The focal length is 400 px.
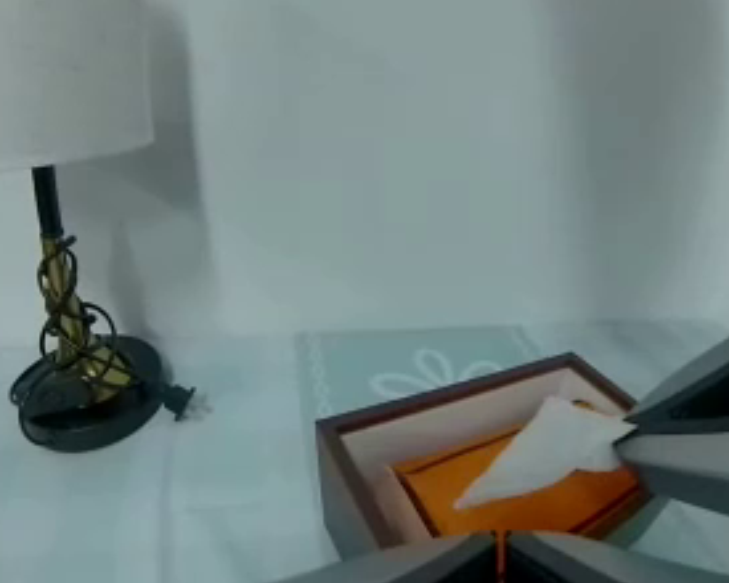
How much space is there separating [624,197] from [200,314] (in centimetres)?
53.0

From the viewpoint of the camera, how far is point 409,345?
453mm

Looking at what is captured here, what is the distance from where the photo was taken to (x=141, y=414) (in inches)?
13.06

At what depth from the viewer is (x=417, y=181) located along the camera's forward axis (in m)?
0.417

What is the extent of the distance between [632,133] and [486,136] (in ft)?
0.655

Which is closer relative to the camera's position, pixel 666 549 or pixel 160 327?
pixel 666 549

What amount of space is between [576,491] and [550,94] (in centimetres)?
40.2

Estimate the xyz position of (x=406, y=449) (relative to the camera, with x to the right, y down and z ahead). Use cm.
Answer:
(2.1, 9.1, 22.2)

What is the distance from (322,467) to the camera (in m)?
0.210

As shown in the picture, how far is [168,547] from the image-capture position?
234mm

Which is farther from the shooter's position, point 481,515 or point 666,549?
point 666,549

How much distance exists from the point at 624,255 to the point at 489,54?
333 millimetres

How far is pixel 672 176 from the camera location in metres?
0.441

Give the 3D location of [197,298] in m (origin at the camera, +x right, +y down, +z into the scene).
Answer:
(-0.175, 0.004, 0.436)

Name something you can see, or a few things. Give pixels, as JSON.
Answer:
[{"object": "white tissue", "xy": [552, 449]}]

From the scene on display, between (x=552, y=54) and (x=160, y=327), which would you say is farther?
(x=160, y=327)

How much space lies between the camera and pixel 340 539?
0.208 metres

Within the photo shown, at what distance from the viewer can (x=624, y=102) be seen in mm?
394
